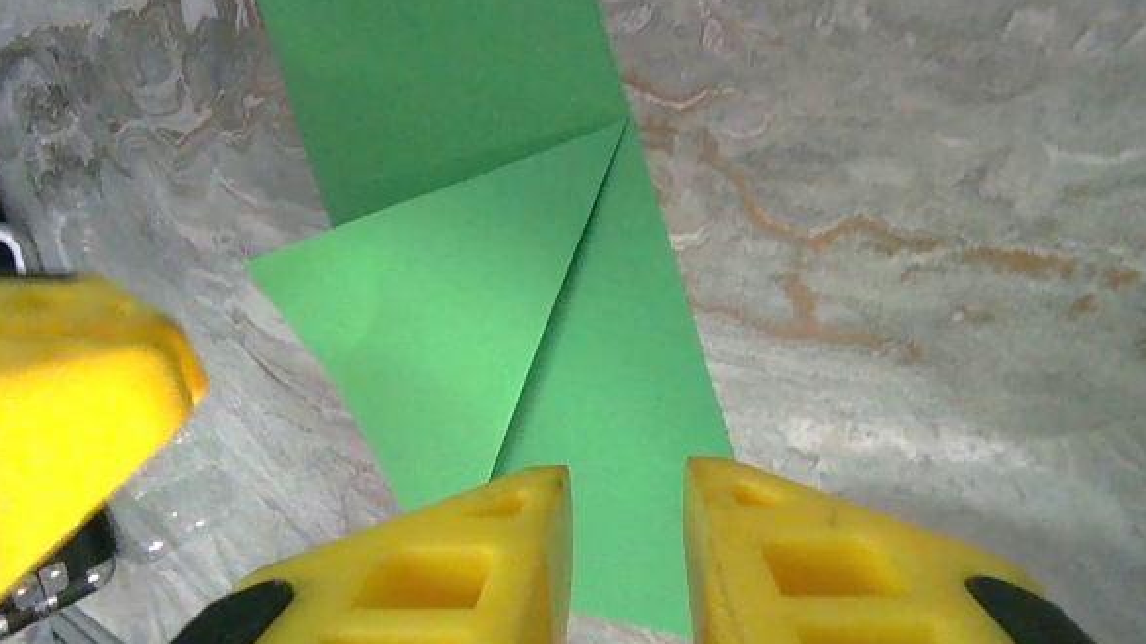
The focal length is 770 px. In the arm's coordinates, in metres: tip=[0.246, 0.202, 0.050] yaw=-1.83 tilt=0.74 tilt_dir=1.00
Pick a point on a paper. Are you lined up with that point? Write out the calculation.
Paper: at (489, 305)
Spot straight below the gripper: (778, 391)
Offset right in the image ≈ -0.065 m
Offset up in the image ≈ 0.000 m
Image right, in the arm's axes = (cos(yaw), sin(yaw)) = (cos(-1.83), sin(-1.83)) = (-0.256, -0.967)
Image up, in the arm's axes = (-sin(yaw), cos(yaw)) = (0.967, -0.256)
Move = offset right × image right + offset up × image up = -0.065 × (-0.256, -0.967) + 0.000 × (0.967, -0.256) = (0.017, 0.063) m
New position = tip + move = (0.246, 0.202) + (0.017, 0.063) = (0.263, 0.265) m
Length of the move = √(0.017² + 0.063²) = 0.065 m
Lined up (within 0.02 m)? 0.065 ≥ 0.02, so no
